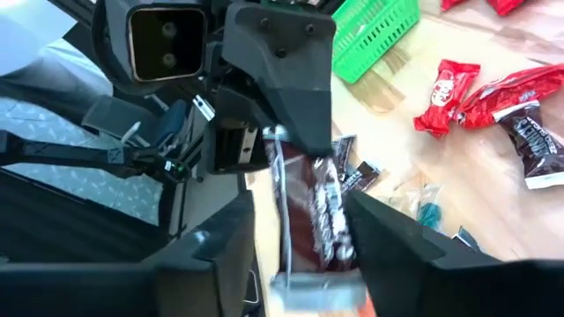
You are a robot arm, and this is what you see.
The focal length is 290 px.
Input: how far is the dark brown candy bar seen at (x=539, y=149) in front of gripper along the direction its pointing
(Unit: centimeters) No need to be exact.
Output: about 10 cm
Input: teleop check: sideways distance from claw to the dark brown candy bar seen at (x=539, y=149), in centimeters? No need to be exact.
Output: right by 18 cm
